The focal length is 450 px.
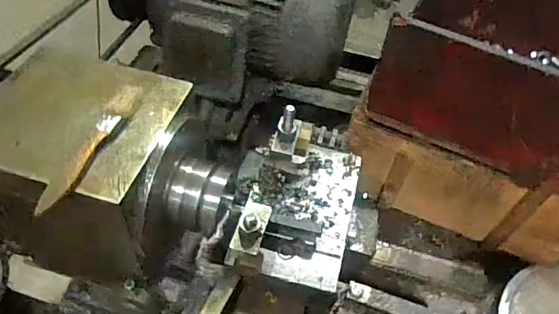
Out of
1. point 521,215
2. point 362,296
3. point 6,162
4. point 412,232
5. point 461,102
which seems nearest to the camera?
point 6,162

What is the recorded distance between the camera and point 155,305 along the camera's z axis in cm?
50.2

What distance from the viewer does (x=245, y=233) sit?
0.413 metres

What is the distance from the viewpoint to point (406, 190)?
2.253 feet

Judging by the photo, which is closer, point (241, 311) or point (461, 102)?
point (241, 311)

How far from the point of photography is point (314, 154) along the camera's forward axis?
0.541m

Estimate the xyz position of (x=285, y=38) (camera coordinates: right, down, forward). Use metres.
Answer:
(0.008, -0.172, 0.655)

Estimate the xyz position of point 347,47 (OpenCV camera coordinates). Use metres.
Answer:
(0.159, -0.256, 1.055)

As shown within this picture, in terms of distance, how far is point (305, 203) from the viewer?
1.637ft

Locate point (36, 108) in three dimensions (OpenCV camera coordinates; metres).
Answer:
(-0.229, -0.045, 0.427)

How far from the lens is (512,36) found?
700mm

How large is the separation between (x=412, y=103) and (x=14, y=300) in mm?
587

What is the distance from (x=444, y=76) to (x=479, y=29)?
0.240 meters

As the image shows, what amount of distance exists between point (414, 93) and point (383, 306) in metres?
0.259

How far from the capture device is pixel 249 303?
464 millimetres

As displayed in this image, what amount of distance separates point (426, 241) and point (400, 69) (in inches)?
11.51

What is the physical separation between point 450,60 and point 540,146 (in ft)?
0.510

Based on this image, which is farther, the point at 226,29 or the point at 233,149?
the point at 233,149

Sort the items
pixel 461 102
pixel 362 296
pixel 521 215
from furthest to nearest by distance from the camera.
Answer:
pixel 521 215
pixel 461 102
pixel 362 296

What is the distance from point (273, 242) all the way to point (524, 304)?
0.953ft

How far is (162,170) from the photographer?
0.429 meters

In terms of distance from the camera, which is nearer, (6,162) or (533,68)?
(6,162)

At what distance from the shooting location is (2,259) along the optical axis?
590 millimetres
